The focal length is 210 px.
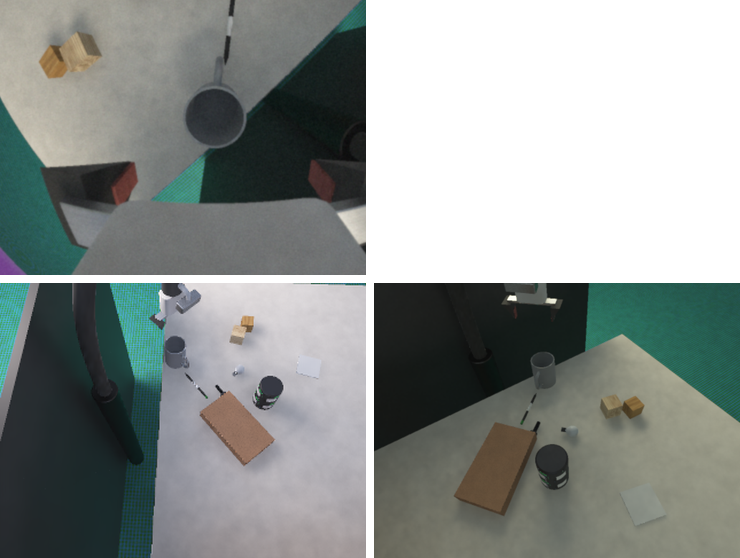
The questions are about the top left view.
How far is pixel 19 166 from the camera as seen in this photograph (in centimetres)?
166.2

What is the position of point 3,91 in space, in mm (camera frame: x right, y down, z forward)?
(-462, -87, 403)

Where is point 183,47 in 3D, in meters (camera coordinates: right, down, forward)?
(-0.003, -0.137, 0.308)

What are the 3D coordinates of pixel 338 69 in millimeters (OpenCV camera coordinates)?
(602, -252, 636)

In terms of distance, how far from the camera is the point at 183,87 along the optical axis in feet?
1.073

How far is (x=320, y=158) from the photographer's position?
0.441m

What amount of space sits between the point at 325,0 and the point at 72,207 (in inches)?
15.99

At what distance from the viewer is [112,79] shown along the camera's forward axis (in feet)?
1.124

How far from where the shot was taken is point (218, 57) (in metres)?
0.243

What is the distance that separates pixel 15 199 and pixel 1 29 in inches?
90.65

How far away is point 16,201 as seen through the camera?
1.855 meters

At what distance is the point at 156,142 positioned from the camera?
363mm

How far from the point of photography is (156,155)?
371 mm

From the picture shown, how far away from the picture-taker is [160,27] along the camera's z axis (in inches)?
11.95
